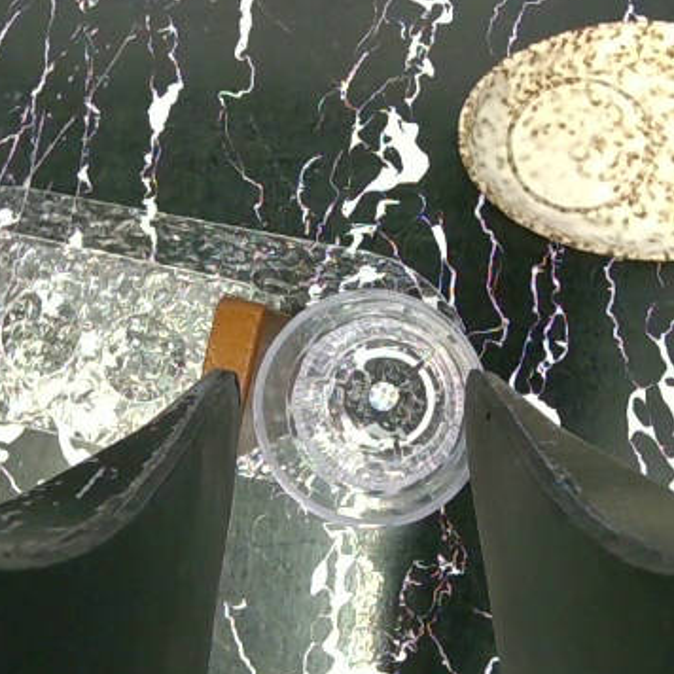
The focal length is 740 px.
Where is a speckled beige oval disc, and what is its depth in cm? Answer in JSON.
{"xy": [635, 141], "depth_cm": 35.1}
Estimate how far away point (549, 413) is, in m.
0.347
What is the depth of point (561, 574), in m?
0.079
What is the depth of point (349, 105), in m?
0.372
